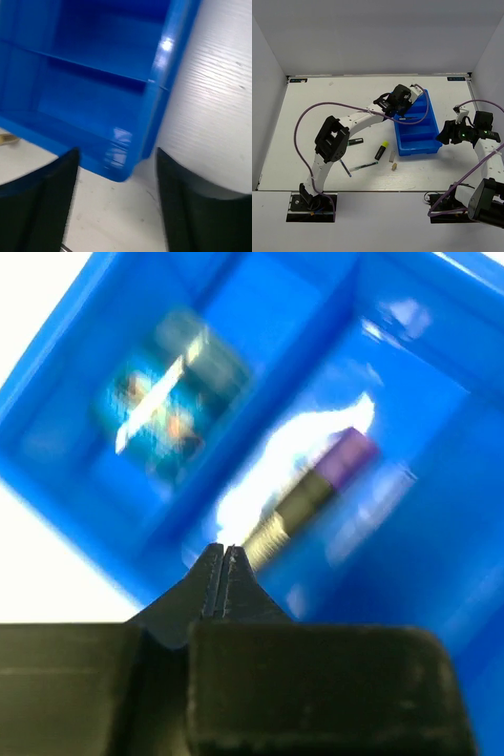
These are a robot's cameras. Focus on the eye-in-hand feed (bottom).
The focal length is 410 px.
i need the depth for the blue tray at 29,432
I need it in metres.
~0.200 m
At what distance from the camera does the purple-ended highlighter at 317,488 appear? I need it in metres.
~0.221 m
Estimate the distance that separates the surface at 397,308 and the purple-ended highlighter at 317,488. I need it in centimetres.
~9.8 cm
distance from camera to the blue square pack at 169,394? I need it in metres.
~0.186 m
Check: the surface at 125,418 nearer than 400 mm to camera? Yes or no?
Yes
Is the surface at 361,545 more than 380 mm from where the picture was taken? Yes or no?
No
